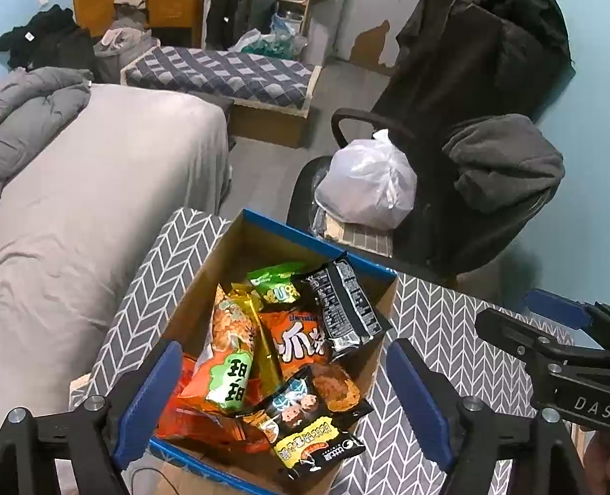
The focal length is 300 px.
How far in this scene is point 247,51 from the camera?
5.358 feet

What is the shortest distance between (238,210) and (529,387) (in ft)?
4.195

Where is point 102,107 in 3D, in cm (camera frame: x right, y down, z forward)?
(-83.7, -60.6, 97.4)

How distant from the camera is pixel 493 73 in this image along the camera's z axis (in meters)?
0.724

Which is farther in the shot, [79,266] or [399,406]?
[79,266]

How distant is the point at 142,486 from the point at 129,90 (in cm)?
159.4

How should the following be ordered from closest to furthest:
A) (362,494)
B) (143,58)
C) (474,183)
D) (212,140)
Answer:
(362,494) < (474,183) < (212,140) < (143,58)

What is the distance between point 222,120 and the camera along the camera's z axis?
1.140m

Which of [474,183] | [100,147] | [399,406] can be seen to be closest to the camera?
[399,406]

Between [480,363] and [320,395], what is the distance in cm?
36.4

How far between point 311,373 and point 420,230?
2.363 feet

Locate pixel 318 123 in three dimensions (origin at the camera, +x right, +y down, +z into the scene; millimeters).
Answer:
(99, -809, 1869)

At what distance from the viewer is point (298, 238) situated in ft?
1.359

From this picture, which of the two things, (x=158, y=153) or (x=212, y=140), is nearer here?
(x=158, y=153)

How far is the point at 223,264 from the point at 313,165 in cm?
63.1

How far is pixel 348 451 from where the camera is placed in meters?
0.237

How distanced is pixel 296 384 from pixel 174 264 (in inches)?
11.01

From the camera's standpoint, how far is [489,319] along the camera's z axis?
0.155m

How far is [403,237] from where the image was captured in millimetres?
845

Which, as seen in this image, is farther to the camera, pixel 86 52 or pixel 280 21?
pixel 280 21

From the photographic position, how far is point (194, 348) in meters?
0.352

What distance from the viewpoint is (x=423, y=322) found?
0.470 m

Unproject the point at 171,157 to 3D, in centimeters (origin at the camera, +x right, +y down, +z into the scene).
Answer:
(-42.8, -29.7, 89.4)
